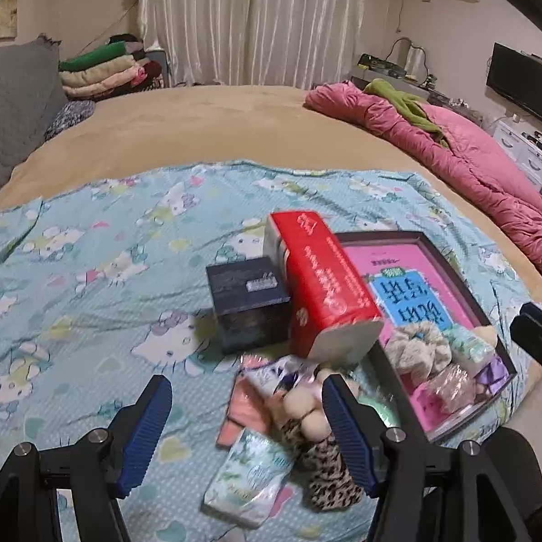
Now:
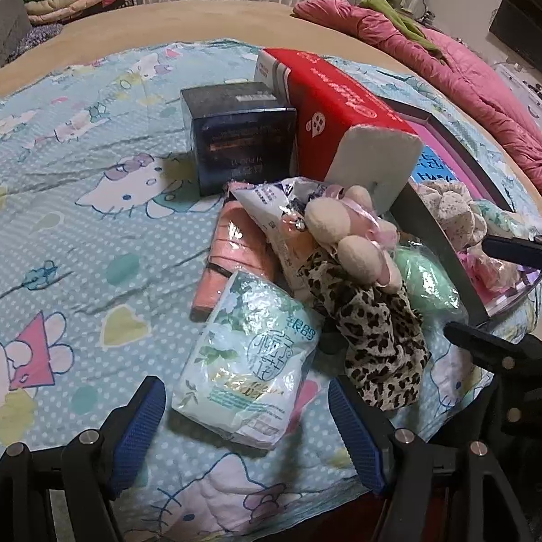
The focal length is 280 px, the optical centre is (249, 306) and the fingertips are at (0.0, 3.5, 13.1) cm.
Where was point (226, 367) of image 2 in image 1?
[235, 483]
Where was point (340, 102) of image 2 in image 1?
[319, 301]
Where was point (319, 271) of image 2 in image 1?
[292, 432]
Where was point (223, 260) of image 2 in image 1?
[236, 415]
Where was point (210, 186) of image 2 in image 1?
[229, 347]
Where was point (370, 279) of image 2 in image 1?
[319, 440]
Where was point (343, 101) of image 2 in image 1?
[322, 298]
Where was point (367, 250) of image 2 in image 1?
[318, 424]
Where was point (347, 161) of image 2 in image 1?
[321, 347]
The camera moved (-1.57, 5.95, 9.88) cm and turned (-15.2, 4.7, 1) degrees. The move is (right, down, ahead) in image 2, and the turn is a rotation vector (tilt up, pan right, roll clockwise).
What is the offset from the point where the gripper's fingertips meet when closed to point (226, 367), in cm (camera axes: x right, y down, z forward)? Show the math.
In image 1: (235, 483)
Lens distortion: too large to triangulate
Depth by eye ≈ 11.9 cm
Right of the camera = (x - centre x) · depth / focal length = (226 - 249) · 11.9 / 280 = -1.0 cm
Down from the camera = (y - centre y) · depth / focal length = (367 - 306) · 11.9 / 280 = 2.6 cm
Offset = (right, down, depth) - fingertips = (-1.0, 2.6, 11.9) - (0.0, 3.5, 13.1) = (-1.0, -0.9, -1.2) cm
Between the fingers? maybe
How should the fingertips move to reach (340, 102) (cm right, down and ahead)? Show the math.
In image 1: (319, 301)
Lens distortion: too large to triangulate
Depth by eye ≈ 13.4 cm
Right of the camera ≈ 5.7 cm
Down from the camera ≈ -12.8 cm
Offset = (right, down, depth) - fingertips = (5.7, -12.8, 13.4) - (0.0, 3.5, 13.1) = (5.7, -16.3, 0.3) cm
Between the fingers? no
